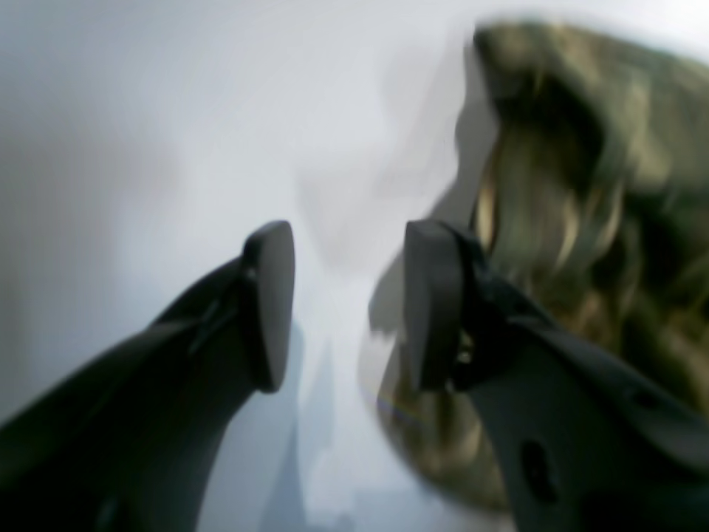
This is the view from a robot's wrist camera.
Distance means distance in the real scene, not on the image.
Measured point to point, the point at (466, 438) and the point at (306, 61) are 0.197 metres apart.
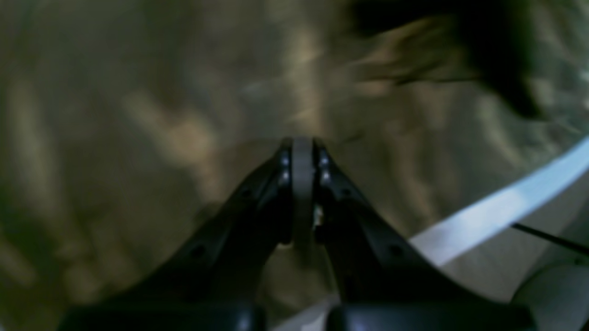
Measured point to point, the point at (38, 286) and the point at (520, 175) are 0.294 metres apart.
